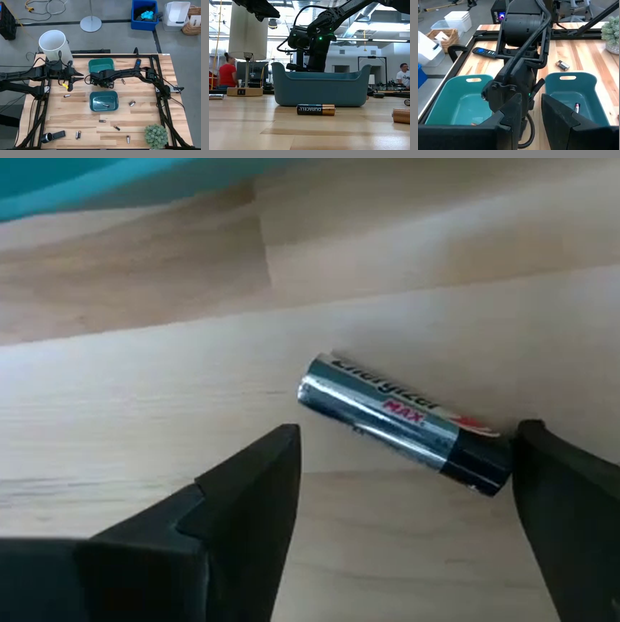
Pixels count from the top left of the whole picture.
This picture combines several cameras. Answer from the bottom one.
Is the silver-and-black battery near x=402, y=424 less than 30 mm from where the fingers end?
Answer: yes
